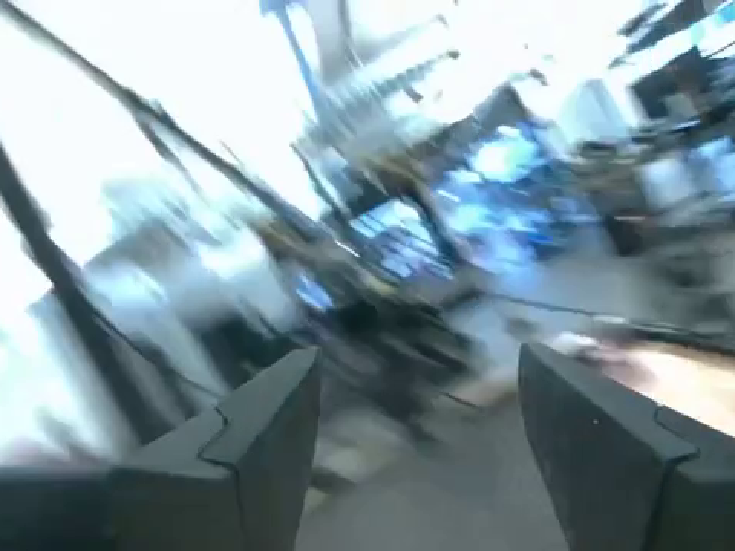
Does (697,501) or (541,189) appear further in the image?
(541,189)

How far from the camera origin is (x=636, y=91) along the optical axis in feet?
13.165

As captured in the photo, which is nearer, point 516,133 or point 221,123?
point 221,123

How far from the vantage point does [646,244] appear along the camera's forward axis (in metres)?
3.973

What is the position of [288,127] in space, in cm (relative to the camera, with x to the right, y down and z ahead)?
(-60.3, -113.4, 381.7)

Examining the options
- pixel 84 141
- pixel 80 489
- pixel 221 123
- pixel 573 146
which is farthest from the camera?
pixel 573 146

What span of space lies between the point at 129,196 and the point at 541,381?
3.484 m

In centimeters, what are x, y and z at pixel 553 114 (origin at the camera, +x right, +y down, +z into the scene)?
(153.1, -132.8, 403.2)

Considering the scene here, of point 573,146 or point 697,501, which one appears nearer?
point 697,501

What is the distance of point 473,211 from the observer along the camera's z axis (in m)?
4.028

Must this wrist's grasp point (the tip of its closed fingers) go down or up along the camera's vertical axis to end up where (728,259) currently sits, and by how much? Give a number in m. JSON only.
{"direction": "up", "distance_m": 0.112}

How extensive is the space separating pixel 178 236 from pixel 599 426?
339.6cm

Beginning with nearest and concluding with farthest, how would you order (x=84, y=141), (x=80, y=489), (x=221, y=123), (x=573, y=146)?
1. (x=80, y=489)
2. (x=84, y=141)
3. (x=221, y=123)
4. (x=573, y=146)

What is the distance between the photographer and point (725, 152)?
3.971 metres

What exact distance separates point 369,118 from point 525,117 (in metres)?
1.286

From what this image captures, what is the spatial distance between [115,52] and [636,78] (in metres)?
4.042

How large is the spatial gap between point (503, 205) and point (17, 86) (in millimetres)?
3414

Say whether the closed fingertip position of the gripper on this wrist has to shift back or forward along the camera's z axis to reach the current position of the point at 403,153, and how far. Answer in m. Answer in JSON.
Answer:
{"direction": "forward", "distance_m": 3.888}

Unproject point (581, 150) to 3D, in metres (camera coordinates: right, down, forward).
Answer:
(1.754, -1.024, 4.019)

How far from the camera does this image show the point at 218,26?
3718 mm

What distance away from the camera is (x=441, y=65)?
4007 mm

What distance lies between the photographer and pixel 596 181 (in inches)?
157.97

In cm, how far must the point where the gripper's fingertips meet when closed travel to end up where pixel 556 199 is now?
425.4

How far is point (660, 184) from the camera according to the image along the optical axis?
3.987 m

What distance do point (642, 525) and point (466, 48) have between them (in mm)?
4458

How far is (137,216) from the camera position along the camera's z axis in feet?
10.431

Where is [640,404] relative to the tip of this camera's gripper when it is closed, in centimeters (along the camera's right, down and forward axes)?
(2.8, 0.0, -3.6)
